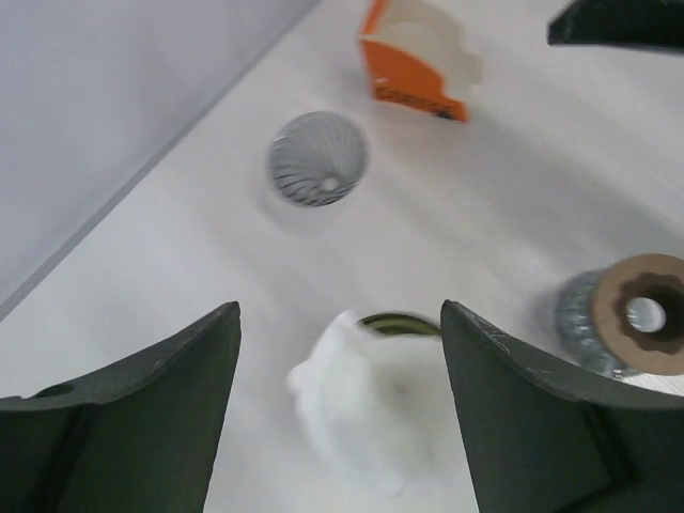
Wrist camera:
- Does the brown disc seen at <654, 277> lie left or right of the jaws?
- Right
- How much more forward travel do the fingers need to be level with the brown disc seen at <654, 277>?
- Approximately 12.9cm
